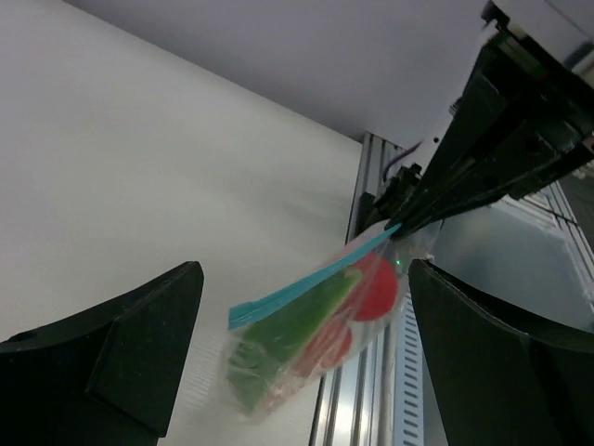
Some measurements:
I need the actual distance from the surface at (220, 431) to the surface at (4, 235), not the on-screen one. ~30.3 cm
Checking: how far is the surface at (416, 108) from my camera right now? ~74.2 cm
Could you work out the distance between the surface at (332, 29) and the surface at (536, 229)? ~61.4 cm
